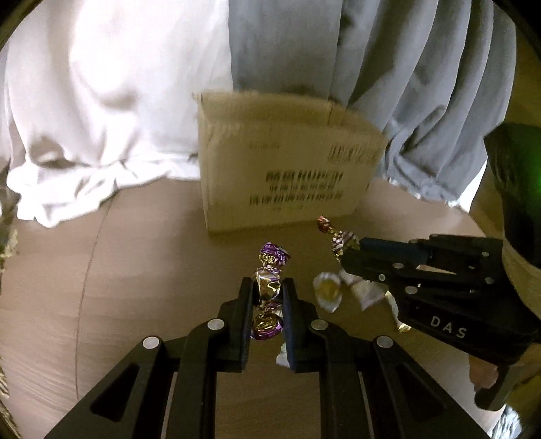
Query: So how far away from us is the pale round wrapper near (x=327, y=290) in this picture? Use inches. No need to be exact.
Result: 9
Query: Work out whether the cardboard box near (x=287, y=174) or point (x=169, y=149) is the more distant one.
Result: point (x=169, y=149)
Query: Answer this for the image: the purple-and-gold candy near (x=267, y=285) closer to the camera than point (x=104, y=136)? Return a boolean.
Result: true
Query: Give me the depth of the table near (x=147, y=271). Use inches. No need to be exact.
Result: 9
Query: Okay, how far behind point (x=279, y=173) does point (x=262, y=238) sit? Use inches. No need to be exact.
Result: 2
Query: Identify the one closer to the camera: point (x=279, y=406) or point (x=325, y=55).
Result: point (x=279, y=406)
